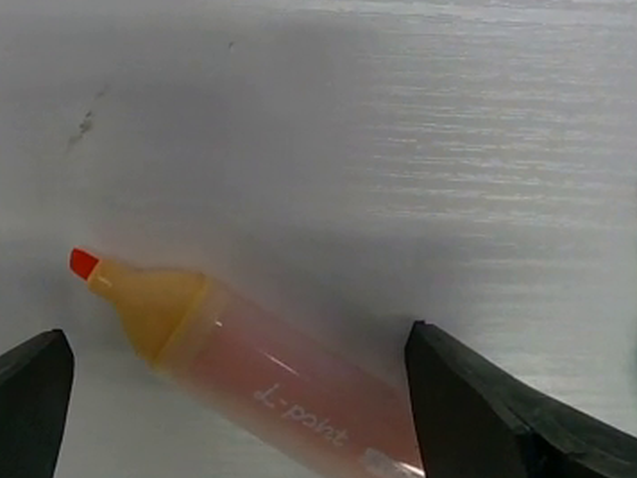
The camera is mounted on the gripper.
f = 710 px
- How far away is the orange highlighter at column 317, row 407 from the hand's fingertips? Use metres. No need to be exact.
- 0.02 meters
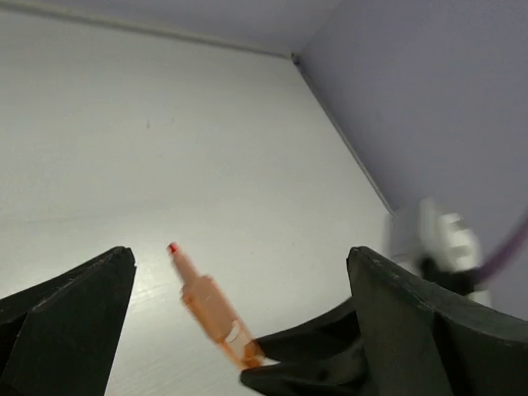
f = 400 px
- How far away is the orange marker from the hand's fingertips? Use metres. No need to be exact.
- 0.14 meters
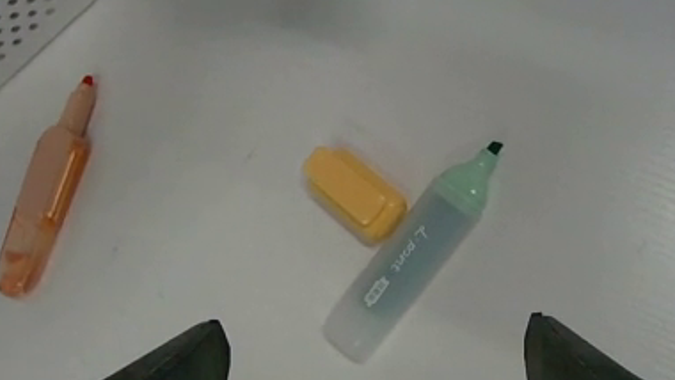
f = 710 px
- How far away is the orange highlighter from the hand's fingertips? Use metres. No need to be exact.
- 0.26 meters
